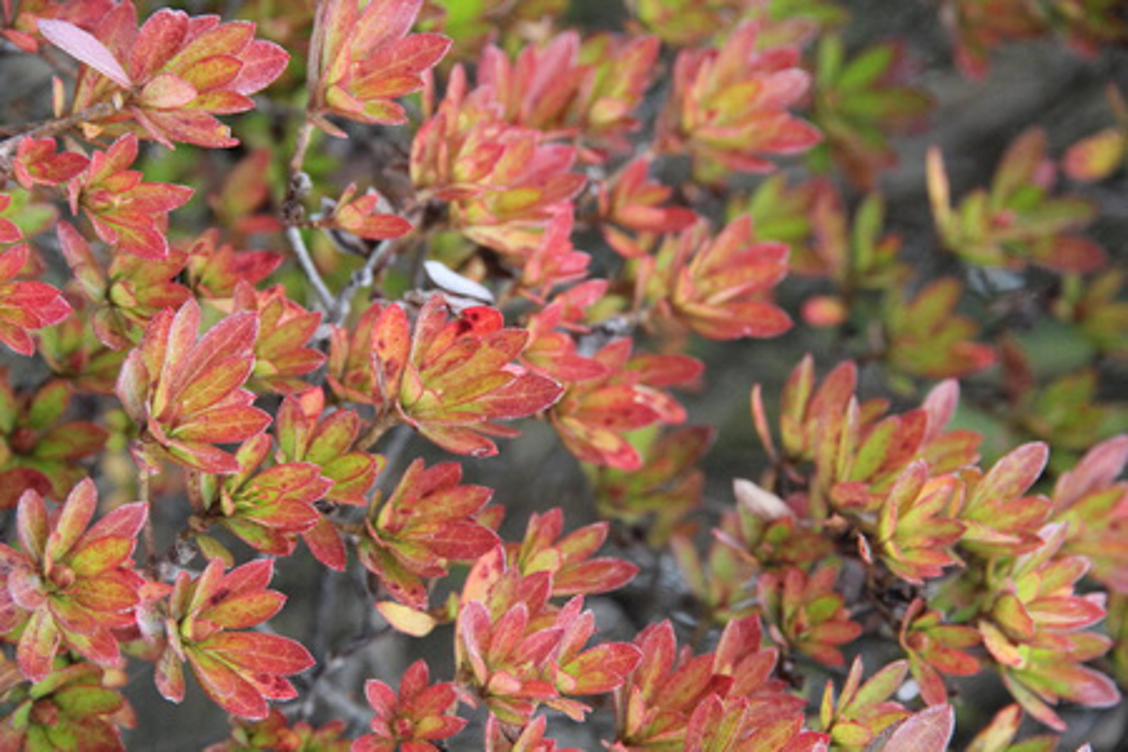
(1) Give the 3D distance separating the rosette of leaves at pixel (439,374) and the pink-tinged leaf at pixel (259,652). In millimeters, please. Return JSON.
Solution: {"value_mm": 67}
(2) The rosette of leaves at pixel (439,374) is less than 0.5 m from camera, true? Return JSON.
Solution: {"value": true}
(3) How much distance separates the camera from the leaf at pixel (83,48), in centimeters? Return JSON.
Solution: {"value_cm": 34.1}
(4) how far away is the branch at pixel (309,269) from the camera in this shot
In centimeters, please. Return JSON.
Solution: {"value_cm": 40.1}
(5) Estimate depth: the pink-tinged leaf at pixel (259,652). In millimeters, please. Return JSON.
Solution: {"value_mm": 350}
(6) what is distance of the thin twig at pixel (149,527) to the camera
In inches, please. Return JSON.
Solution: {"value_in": 14.5}
